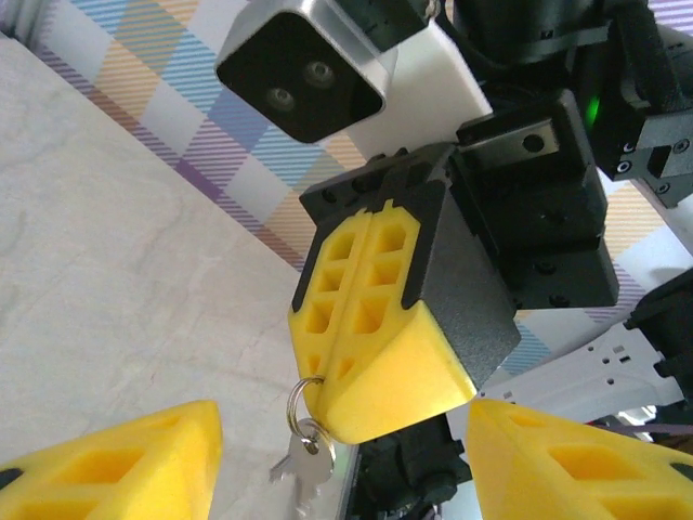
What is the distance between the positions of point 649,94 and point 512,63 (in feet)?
0.19

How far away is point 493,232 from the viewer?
0.14m

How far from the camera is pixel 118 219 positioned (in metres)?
0.52

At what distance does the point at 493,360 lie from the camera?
4.81 inches

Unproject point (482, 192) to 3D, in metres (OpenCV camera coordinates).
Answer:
(0.047, -0.023, 0.140)

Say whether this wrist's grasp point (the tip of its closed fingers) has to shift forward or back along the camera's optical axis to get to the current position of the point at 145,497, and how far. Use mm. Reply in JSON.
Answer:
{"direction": "back", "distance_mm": 33}

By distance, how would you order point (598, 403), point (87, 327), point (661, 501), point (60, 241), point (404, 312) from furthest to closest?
point (60, 241)
point (87, 327)
point (598, 403)
point (404, 312)
point (661, 501)

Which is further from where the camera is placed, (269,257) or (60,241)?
(269,257)

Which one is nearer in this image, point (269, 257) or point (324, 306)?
point (324, 306)

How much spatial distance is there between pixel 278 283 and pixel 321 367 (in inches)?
21.13

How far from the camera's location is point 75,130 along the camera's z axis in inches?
22.42

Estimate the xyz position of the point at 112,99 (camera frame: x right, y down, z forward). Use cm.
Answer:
(-37.4, -26.6, 68.9)

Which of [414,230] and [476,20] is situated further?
[476,20]

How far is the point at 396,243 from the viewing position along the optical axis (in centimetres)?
12.4

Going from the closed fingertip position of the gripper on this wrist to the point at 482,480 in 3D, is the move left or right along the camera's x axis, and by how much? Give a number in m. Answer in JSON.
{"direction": "right", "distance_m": 0.028}

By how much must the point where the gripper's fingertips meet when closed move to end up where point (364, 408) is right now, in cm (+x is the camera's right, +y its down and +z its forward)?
(0.5, 0.2, 1.3)

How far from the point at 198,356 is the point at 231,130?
37.5 cm

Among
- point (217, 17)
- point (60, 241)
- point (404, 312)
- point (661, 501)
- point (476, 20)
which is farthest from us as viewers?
point (217, 17)

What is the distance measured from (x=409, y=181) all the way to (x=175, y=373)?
15.47 inches

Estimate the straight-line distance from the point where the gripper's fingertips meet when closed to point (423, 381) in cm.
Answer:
2.5

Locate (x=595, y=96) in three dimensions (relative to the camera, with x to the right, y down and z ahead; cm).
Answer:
(11.3, -7.3, 18.6)

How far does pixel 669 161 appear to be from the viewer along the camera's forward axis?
0.18 meters

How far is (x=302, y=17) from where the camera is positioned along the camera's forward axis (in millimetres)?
102

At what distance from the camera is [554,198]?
0.13m

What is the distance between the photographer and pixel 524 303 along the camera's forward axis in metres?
0.15

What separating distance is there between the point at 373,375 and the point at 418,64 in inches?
3.60

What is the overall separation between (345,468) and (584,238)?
0.45 m
